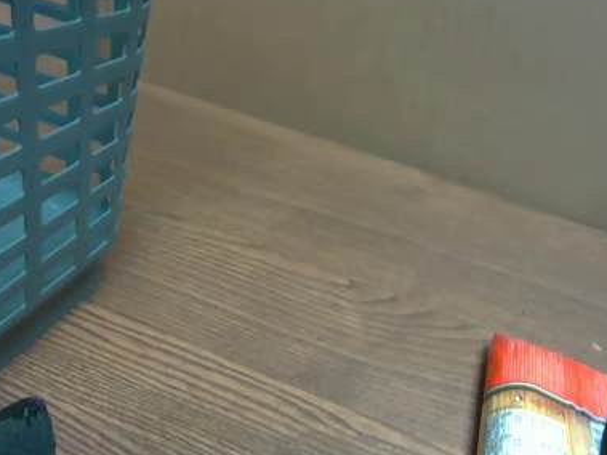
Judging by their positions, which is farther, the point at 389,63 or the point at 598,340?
the point at 389,63

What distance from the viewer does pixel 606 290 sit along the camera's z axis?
46.6 cm

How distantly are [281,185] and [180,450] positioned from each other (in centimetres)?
30.3

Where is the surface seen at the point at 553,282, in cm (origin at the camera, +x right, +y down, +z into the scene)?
(22.6, 5.0, 46.0)

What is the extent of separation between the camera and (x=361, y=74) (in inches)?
23.36

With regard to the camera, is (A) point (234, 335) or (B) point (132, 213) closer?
(A) point (234, 335)

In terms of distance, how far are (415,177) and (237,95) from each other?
24.4cm

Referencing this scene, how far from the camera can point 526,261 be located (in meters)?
0.481

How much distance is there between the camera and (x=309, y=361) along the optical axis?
1.083 feet

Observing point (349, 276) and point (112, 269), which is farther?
point (349, 276)

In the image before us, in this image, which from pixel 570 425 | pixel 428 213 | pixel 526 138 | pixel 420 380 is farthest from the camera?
pixel 526 138

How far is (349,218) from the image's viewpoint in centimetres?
49.0

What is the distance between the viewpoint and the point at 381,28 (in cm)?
56.3

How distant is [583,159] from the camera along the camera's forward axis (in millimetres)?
547

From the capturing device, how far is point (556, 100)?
0.533 m

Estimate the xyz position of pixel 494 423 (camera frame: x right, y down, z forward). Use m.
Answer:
(0.107, 0.110, 0.285)

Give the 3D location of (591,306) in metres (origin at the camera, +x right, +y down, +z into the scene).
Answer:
(0.250, 0.069, 0.440)

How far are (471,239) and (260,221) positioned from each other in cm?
20.5

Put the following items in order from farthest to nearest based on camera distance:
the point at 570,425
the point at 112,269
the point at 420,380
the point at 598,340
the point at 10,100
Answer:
the point at 598,340 > the point at 112,269 > the point at 420,380 > the point at 570,425 > the point at 10,100

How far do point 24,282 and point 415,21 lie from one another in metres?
0.459

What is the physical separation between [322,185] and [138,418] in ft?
1.044

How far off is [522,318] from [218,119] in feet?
1.328

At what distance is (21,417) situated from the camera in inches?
3.47
